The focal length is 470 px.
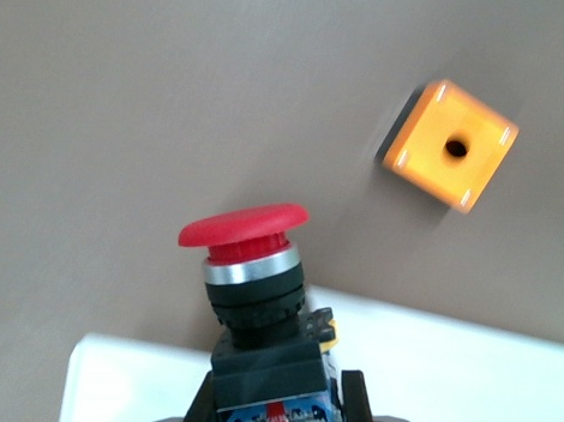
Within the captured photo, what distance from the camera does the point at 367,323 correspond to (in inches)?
15.17

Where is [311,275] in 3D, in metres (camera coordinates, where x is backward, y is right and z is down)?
(-0.443, 0.029, 0.062)

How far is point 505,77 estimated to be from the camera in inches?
16.28

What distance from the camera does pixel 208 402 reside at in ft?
0.45

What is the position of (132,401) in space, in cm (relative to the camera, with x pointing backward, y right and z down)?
(-29.3, -9.3, 11.9)

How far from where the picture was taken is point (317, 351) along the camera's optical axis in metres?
0.13

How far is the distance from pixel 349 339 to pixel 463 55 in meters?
0.27

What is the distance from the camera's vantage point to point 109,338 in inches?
17.68

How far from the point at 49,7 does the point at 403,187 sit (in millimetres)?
334

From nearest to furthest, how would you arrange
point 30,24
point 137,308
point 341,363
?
point 341,363 → point 30,24 → point 137,308

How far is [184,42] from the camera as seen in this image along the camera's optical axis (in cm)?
39.8

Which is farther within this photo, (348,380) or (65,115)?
(65,115)

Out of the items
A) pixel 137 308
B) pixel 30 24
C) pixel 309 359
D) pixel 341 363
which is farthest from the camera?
pixel 137 308

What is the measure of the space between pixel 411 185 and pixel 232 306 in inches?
12.80

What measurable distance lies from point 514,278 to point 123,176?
390mm

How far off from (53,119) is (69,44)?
6.3 cm

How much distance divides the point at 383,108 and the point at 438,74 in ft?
0.19

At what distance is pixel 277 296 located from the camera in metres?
0.14

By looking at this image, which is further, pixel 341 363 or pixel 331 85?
pixel 331 85

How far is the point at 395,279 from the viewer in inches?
17.63

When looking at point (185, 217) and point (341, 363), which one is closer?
point (341, 363)

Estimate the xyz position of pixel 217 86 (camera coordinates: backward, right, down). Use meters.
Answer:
(-0.406, -0.054, -0.106)

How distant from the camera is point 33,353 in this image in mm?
447
